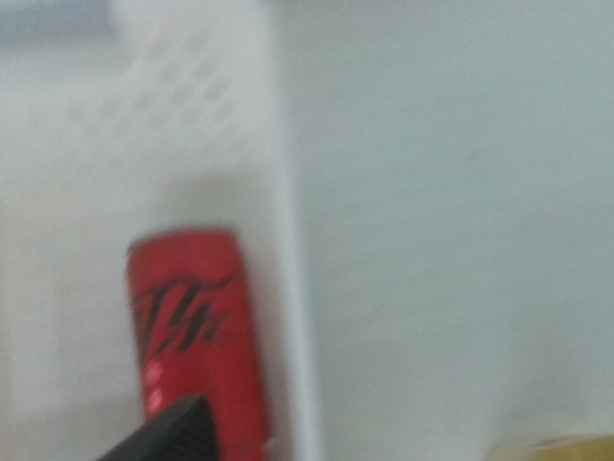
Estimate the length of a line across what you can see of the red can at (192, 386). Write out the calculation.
Real size ≈ 4.8 cm
Edges: (143, 394), (261, 375)
Size in pixels = √((261 − 143)² + (394 − 375)²) = 120 px
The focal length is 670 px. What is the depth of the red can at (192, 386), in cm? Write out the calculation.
Distance from the camera = focal length × real size / size in pixels = 670 × 4.8 / 120 = 26.8 cm
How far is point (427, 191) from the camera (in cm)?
37.7
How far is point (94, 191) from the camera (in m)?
0.332
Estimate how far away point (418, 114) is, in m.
0.386
